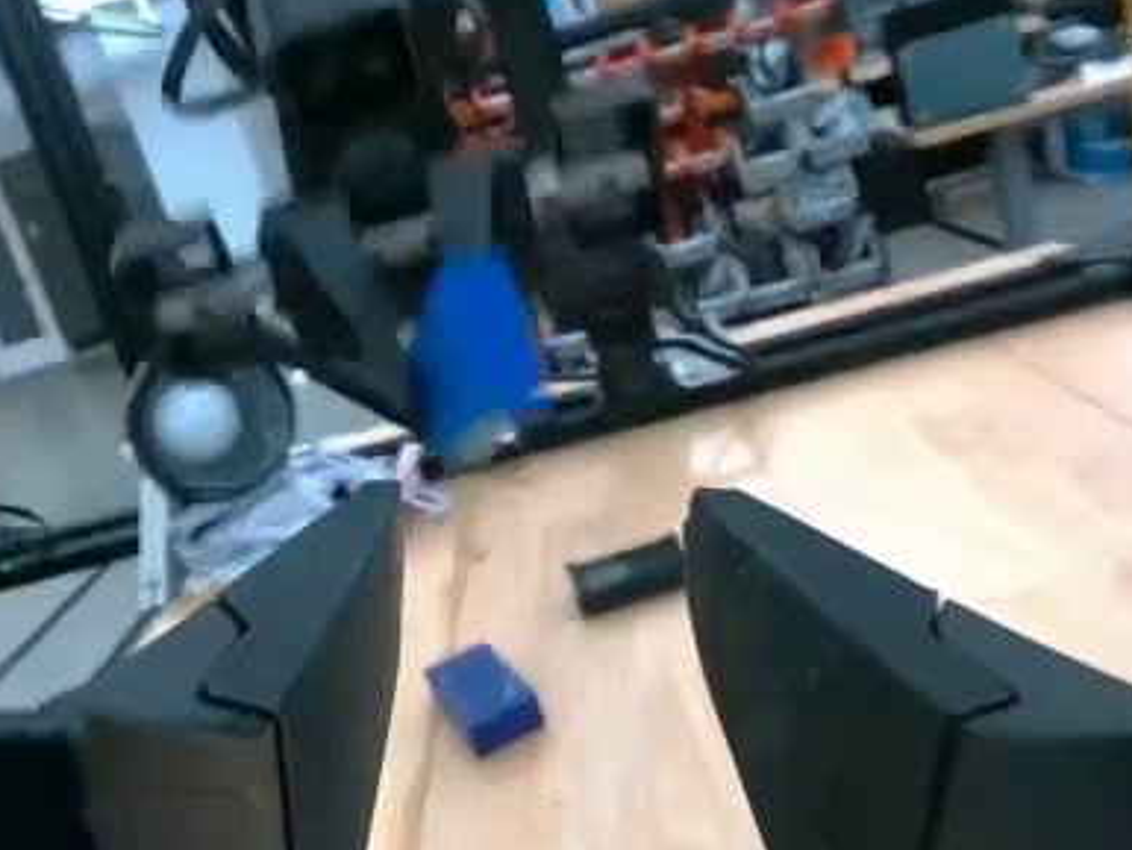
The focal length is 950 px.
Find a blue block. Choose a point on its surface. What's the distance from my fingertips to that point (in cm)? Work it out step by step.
Where the fingertips would meet: pixel (539, 514), depth ~ 10.9 cm
Blue block: pixel (486, 698), depth ~ 42.0 cm
Forward = object depth - fingertip depth = 42.0 - 10.9 = 31.1 cm
Right of the fingertips ~ 0.7 cm
Down from the fingertips ~ 13.5 cm
Total distance = sqrt(forward**2 + right**2 + down**2) = sqrt(31.1**2 + 0.7**2 + 13.5**2) = 33.9 cm
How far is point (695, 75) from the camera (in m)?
2.231
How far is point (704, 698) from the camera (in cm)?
40.0
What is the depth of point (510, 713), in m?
0.409
